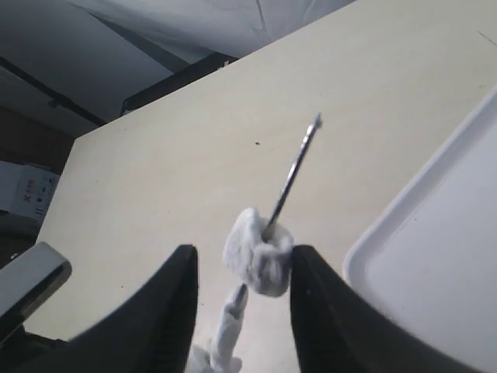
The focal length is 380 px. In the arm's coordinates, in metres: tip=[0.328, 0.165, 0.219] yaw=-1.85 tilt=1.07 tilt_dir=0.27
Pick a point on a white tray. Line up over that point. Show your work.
White tray: pixel (423, 264)
Where the gripper would land: (250, 273)
Error right in the image ≈ -0.021 m (measured parallel to the ground, though from here the point appears right of the landing spot)
Error up in the image ≈ 0.052 m
Image right, in the arm's axes = (cos(yaw), sin(yaw)) = (cos(-1.85), sin(-1.85)) = (-0.276, -0.961)
Image up, in the arm's axes = (-sin(yaw), cos(yaw)) = (0.961, -0.276)
Move = error right × image right + error up × image up = -0.021 × (-0.276, -0.961) + 0.052 × (0.961, -0.276) = (0.056, 0.006) m
New position = tip + move = (0.328, 0.165) + (0.056, 0.006) = (0.384, 0.171) m
Length of the move = √(0.056² + 0.006²) = 0.056 m
Lined up before moving (within 0.02 m)? 0.056 ≥ 0.02, so no
